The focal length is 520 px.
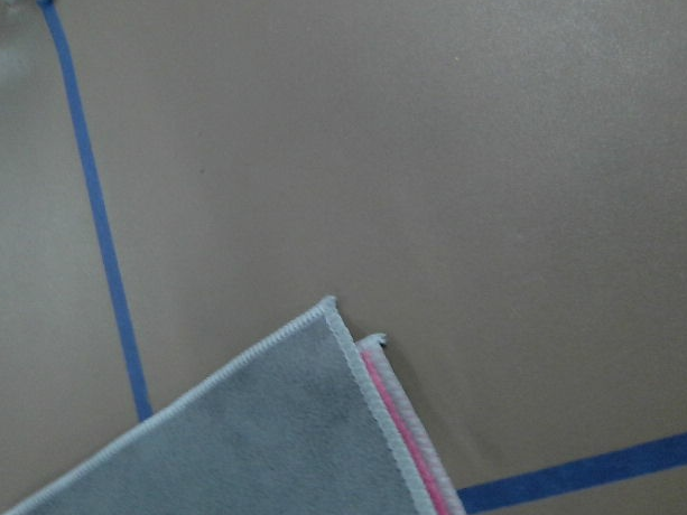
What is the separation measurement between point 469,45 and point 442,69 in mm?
14

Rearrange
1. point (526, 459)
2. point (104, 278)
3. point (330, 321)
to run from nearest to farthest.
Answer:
1. point (526, 459)
2. point (330, 321)
3. point (104, 278)

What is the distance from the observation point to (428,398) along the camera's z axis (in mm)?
192

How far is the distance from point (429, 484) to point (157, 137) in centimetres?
18.6

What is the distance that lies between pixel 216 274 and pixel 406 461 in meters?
0.106

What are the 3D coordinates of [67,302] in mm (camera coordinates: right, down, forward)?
(-127, 21, 237)

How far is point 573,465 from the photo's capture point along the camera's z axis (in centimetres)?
17.7

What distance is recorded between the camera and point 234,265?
0.715 feet

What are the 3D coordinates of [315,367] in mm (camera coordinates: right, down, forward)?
(-11, 43, 203)

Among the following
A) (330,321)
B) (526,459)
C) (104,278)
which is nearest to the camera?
(526,459)

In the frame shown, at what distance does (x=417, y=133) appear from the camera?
205mm

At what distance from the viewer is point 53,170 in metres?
0.248

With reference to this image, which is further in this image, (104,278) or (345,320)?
(104,278)

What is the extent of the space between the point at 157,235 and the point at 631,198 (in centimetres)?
19.0

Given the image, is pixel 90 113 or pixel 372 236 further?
pixel 90 113

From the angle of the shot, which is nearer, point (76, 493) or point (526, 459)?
point (526, 459)

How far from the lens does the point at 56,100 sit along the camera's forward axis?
9.93 inches

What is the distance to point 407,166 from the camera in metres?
0.204

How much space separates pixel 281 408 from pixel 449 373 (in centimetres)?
6.7

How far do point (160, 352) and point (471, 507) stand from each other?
5.43 inches

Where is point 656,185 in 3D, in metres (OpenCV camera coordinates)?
(0.110, -0.025, 0.181)

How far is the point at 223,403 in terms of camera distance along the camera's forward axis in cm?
21.1

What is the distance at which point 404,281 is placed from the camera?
0.199m
